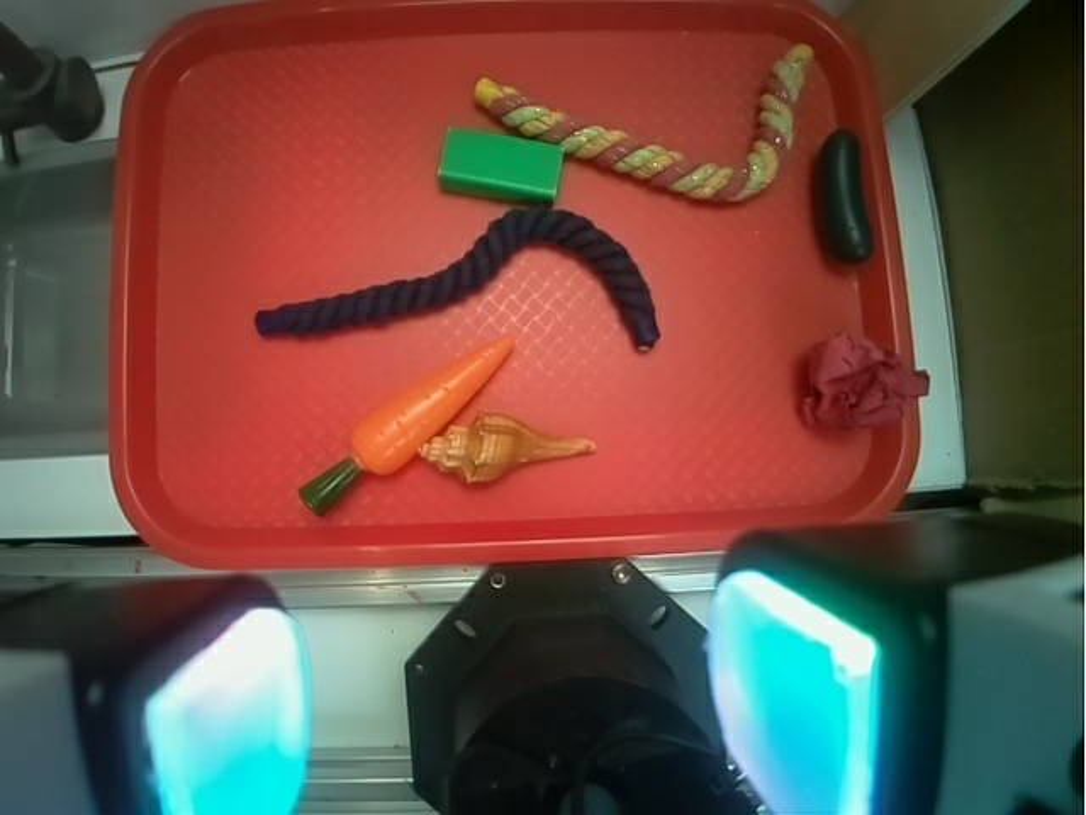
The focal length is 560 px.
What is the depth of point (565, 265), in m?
0.29
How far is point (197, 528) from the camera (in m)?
0.28
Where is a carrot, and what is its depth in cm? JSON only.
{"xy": [408, 427], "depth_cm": 26.5}
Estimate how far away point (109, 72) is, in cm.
30.1
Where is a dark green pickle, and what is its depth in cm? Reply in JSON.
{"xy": [844, 196], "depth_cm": 28.2}
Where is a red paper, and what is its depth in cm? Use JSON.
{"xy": [857, 382], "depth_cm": 26.0}
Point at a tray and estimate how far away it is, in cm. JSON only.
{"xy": [172, 340], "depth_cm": 28.8}
